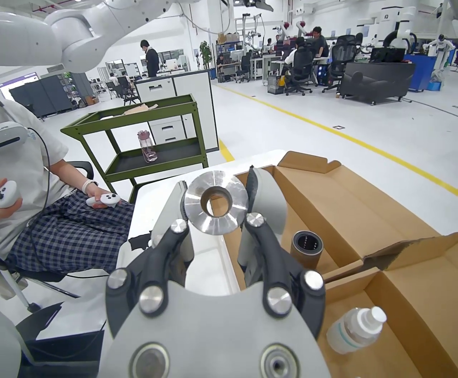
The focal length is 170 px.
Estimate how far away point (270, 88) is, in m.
4.360
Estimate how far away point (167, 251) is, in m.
0.077
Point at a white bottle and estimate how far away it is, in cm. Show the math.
Position in the image: (358, 328)
Opposite edges: (348, 312), (365, 346)
Span in pixels = √((365 - 348)² + (346 - 312)²) = 38 px
Physical span ≈ 3.7 cm
Depth = focal length × physical span / span in pixels = 170 × 3.7 / 38 = 16.6 cm
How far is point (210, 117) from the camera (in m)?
1.847
